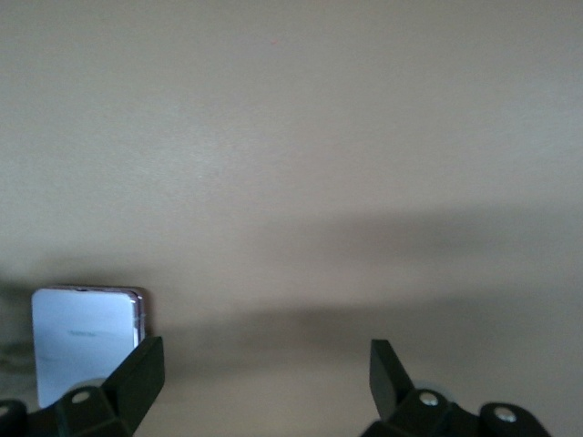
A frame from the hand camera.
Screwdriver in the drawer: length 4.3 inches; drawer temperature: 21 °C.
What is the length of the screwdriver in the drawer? 4.3 inches
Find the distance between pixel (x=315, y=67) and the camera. 0.233 m
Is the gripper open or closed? Open
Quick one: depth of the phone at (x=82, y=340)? 0.240 m
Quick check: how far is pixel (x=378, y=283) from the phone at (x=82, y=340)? 0.206 m
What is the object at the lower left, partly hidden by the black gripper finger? It looks like a phone.
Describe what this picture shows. A flat, pale bluish object with rounded corners, like a phone, rests on a plain beige-grey surface behind the left of two black gripper fingers.
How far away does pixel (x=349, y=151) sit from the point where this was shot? 0.235 m
